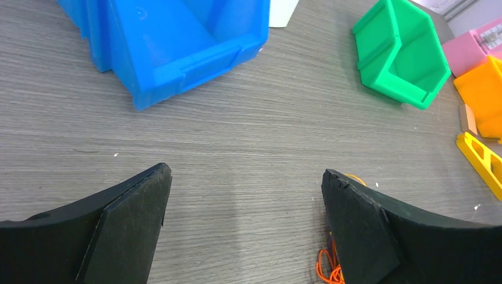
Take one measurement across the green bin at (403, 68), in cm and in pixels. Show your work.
Physical size ≈ 17.8 cm
Opposite edges: (356, 23), (444, 82)
Size in pixels = √((444 − 356)² + (82 − 23)²) = 106 px
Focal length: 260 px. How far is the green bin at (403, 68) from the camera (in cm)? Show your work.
Distance = focal length × physical size / size in pixels = 260 × 17.8 / 106 = 43.7 cm
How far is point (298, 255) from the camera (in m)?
0.254
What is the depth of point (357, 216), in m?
0.099
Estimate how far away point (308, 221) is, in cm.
27.4
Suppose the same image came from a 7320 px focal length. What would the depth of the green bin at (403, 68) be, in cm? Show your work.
Distance = focal length × physical size / size in pixels = 7320 × 17.8 / 106 = 1229.2 cm
